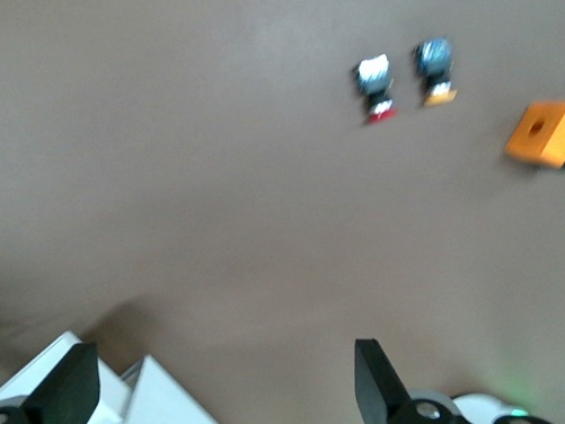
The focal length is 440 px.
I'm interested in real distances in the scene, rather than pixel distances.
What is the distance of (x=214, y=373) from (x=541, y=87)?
24.28 inches

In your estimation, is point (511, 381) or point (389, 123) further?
point (511, 381)

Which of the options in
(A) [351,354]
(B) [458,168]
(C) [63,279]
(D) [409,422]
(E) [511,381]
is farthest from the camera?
(E) [511,381]

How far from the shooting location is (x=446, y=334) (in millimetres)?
688

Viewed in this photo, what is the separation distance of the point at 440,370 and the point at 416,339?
68mm

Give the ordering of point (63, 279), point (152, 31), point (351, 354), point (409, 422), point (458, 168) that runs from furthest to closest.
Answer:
point (351, 354)
point (458, 168)
point (63, 279)
point (152, 31)
point (409, 422)

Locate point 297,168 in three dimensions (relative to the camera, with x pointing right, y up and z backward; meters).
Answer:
(0.019, 0.059, -0.595)

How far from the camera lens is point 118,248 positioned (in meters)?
0.587

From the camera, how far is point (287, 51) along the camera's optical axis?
0.557 metres

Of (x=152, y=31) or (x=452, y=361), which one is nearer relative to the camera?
(x=152, y=31)

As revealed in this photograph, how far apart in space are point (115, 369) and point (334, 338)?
0.322 meters

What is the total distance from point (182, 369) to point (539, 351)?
555mm

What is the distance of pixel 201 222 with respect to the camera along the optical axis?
59.5 centimetres

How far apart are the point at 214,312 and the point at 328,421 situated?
25.5 cm

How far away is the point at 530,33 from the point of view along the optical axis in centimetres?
59.3

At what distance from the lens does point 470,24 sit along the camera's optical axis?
0.580 m

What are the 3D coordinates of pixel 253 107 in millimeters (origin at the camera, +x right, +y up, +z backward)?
(-39, 138, -568)

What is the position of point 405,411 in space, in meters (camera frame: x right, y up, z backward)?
(0.030, -0.049, -0.111)

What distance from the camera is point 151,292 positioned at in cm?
60.8

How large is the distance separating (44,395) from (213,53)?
50.0 centimetres

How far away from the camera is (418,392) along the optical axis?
69.1cm

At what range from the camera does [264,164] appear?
58.8cm

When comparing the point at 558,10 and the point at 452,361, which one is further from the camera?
the point at 452,361
